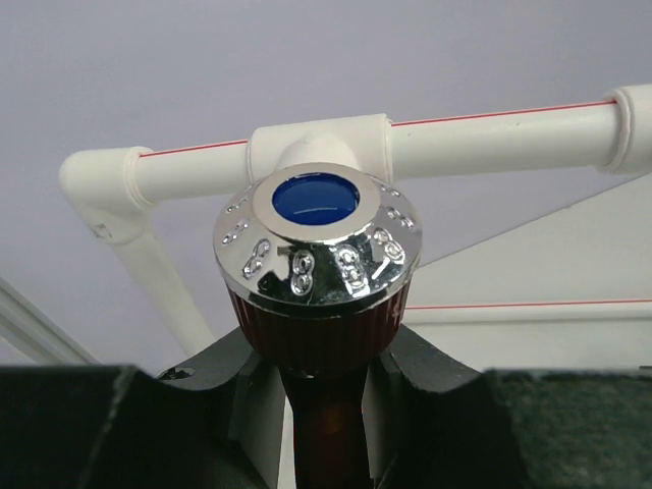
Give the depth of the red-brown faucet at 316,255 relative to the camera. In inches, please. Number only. 2.9
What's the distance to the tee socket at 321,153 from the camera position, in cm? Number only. 15.6
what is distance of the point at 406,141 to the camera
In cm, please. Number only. 16.2
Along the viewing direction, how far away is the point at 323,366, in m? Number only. 0.086
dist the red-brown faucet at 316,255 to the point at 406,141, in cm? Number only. 10.5
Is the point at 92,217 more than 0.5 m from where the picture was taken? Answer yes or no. No.
